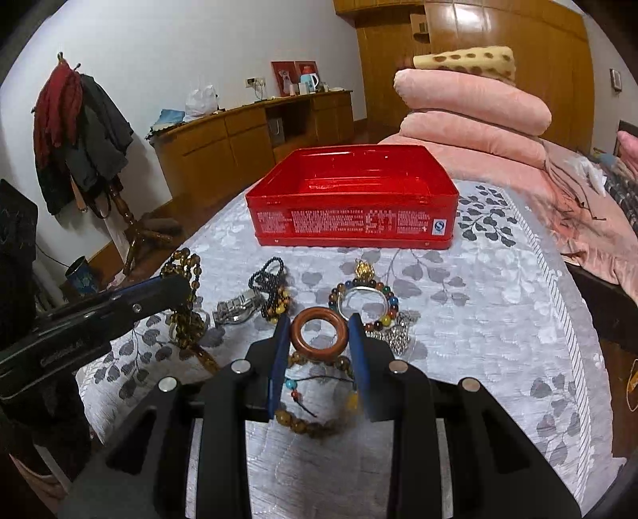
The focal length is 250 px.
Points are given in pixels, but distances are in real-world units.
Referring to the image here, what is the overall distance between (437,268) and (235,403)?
23.6cm

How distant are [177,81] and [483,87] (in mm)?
2037

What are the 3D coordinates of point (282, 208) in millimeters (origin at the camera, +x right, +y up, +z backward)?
(-42, 61, -270)

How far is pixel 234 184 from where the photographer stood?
1.657 meters

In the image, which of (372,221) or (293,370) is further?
(372,221)

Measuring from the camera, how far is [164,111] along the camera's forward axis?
1.277 metres

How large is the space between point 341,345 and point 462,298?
151 millimetres

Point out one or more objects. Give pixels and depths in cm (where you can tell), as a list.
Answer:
- multicolour bead bracelet [365, 300]
- grey leaf-patterned bedspread [499, 304]: 18.8 cm
- silver chain [399, 339]
- brown bead bracelet [311, 423]
- metal watch [239, 308]: 21.9 cm
- black bead string [269, 276]

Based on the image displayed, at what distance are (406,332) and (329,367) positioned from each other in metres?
0.069

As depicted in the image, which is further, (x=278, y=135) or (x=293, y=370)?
(x=278, y=135)

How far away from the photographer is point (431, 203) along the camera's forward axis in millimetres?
229

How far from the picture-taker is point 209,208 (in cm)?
157.2

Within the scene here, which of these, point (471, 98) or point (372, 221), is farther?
point (471, 98)

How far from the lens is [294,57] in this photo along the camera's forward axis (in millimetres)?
2066

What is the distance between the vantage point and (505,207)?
320 millimetres

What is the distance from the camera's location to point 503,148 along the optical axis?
25.52 inches

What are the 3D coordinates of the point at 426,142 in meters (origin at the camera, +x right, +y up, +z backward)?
(0.418, 0.468, -0.816)

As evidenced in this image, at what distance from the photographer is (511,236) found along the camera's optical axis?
260 millimetres
